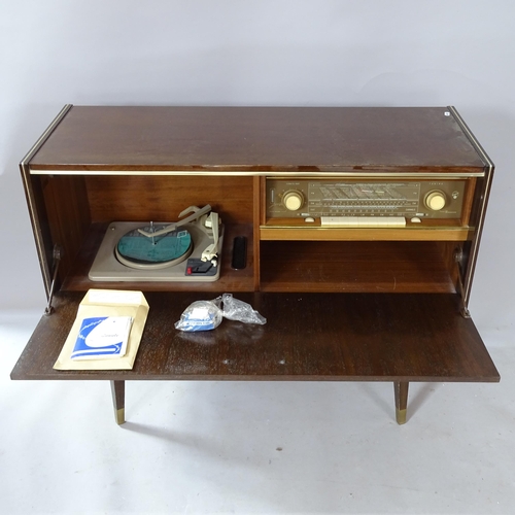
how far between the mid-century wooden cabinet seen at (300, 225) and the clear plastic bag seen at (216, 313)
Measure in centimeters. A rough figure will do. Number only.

29

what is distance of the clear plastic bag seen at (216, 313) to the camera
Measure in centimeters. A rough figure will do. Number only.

225

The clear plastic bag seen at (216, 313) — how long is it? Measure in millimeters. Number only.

195

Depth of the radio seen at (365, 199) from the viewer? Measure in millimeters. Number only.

2215

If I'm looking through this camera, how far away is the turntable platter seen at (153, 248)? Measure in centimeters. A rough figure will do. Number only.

245

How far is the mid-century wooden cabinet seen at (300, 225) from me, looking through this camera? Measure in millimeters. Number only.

2229

